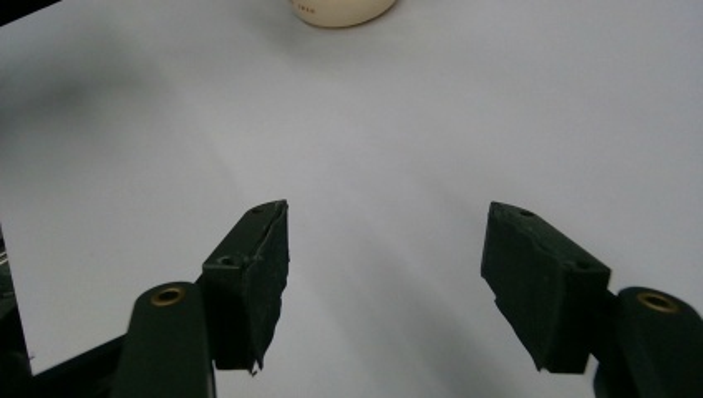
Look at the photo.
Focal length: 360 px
Is the distance from the camera to point (x=506, y=266) smaller than the distance from the camera to point (x=324, y=57)? Return a boolean. true
When you look at this photo, can you tell me which of the two, point (x=19, y=239) or point (x=57, y=115), is positioned farther away from the camera that took it? point (x=57, y=115)
Which is the closer of the two, point (x=262, y=262) or point (x=295, y=88)? point (x=262, y=262)
Say the depth of point (x=299, y=226). Roughly is fine. 208 millimetres
How far is point (x=324, y=57) located from point (x=57, y=115)? Roughly is fine. 235 millimetres
